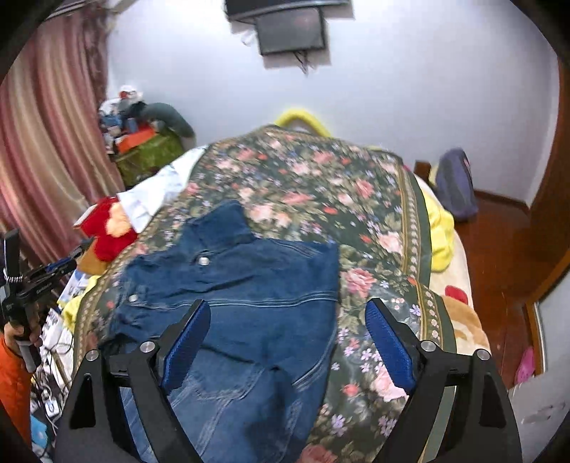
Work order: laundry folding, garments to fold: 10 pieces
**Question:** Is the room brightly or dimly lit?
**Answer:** The room is fairly brightly lit.

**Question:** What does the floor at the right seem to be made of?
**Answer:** wood

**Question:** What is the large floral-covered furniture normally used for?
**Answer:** sleeping or resting

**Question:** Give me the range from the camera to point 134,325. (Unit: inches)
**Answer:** 13.0 in.

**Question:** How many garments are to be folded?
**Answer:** 10 pieces

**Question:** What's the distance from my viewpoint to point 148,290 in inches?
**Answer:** 15.3 in.

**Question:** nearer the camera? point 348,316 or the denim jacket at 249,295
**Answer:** Point 348,316.

